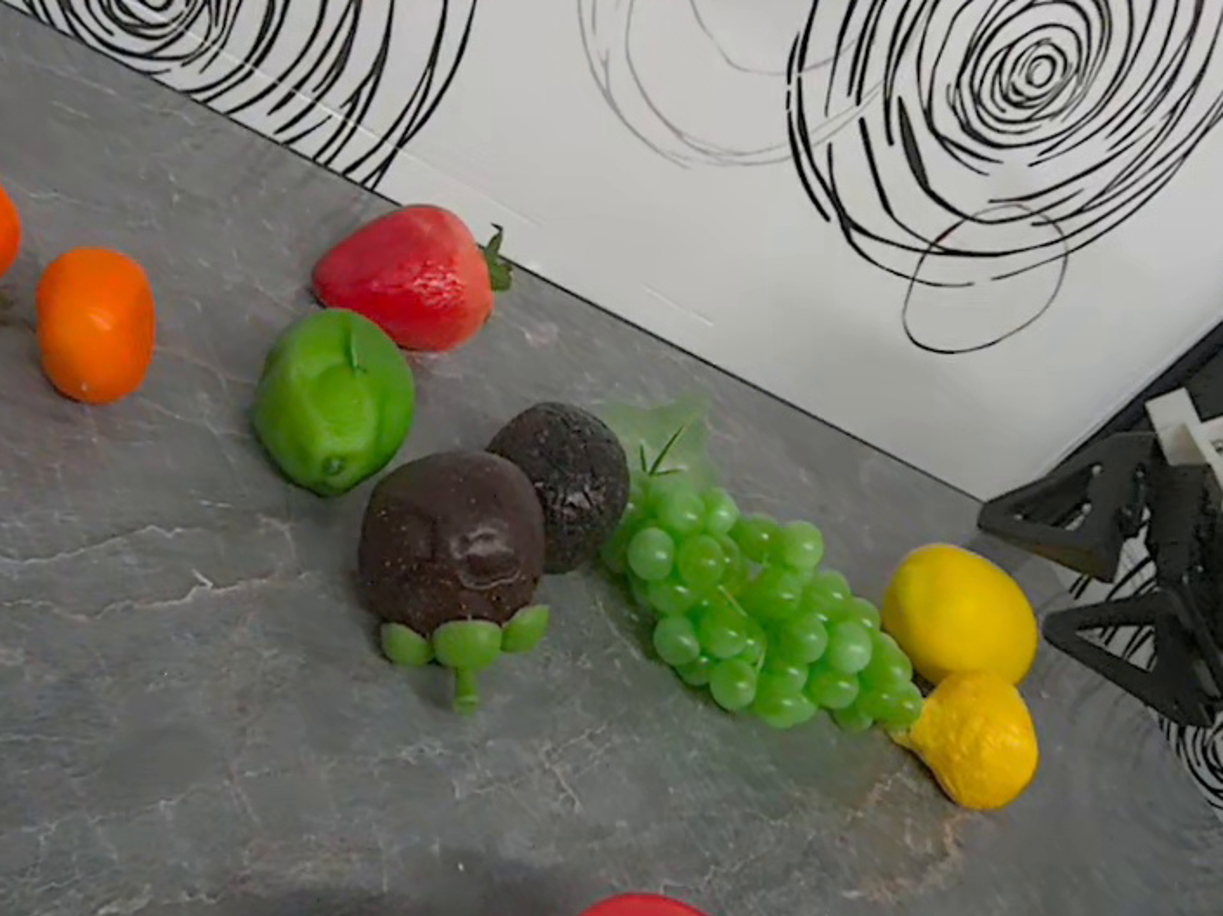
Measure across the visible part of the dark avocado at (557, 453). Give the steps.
Physical size: about 5.3 cm
Edges: (534, 404), (601, 541)
Apparent size = sqrt((601 - 534)^2 + (541 - 404)^2) = 153 px
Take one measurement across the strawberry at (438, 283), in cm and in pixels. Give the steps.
Physical size: about 6.3 cm
Edges: (352, 236), (489, 311)
Apparent size = sqrt((489 - 352)^2 + (311 - 236)^2) = 156 px
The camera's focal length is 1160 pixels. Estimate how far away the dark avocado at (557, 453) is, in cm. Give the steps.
Distance from the camera = focal length * physical size / apparent size = 1160 * 5.3 / 153 = 40.2 cm
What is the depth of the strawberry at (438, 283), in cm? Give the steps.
Distance from the camera = focal length * physical size / apparent size = 1160 * 6.3 / 156 = 46.8 cm
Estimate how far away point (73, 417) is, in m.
0.353
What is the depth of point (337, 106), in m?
0.608
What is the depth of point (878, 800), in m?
0.497
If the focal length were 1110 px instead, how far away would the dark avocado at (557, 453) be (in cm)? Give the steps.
Distance from the camera = focal length * physical size / apparent size = 1110 * 5.3 / 153 = 38.5 cm
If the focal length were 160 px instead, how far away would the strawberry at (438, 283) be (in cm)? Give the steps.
Distance from the camera = focal length * physical size / apparent size = 160 * 6.3 / 156 = 6.5 cm
